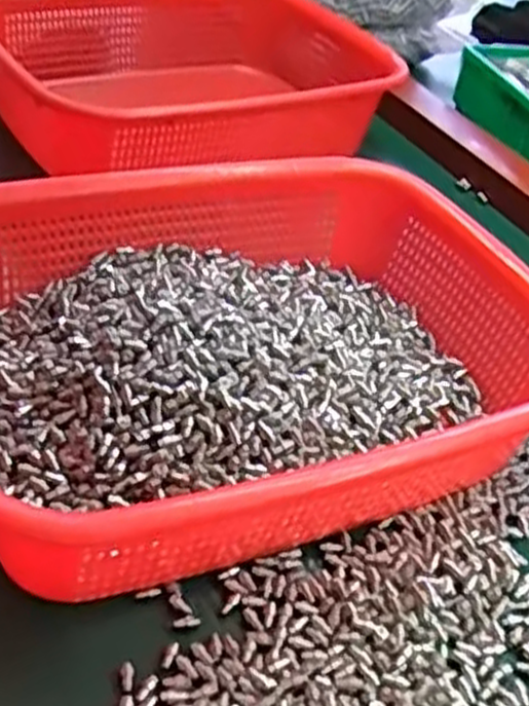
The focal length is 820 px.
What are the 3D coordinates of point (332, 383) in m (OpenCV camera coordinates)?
(0.032, 0.014, 0.387)

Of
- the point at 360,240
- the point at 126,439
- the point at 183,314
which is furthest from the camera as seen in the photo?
the point at 360,240

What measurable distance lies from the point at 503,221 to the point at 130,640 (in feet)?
1.354

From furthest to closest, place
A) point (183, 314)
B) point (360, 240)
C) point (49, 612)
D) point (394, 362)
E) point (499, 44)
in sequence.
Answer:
point (499, 44)
point (360, 240)
point (394, 362)
point (183, 314)
point (49, 612)

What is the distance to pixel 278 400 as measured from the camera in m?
0.360

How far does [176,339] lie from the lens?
357 millimetres

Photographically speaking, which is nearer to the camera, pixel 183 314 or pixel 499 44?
pixel 183 314

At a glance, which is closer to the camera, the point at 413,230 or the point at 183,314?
the point at 183,314

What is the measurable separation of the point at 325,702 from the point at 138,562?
0.081 meters

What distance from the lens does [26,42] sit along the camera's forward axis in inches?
24.06

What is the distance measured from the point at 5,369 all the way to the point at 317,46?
0.483 metres

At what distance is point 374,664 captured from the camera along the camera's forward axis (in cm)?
30.6

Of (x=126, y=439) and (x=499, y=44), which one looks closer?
(x=126, y=439)

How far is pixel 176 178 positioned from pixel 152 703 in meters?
0.256

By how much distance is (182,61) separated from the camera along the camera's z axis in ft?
2.278

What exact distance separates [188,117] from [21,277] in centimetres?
15.2

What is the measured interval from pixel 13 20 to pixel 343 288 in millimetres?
323

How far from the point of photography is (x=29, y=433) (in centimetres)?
34.7

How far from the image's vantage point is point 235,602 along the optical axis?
32.0 centimetres

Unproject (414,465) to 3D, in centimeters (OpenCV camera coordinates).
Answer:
(5.4, 4.0, 30.0)

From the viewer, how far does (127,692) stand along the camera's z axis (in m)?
0.286

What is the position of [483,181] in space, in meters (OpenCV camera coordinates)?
(0.166, -0.131, 0.628)

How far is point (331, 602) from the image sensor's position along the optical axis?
0.326m
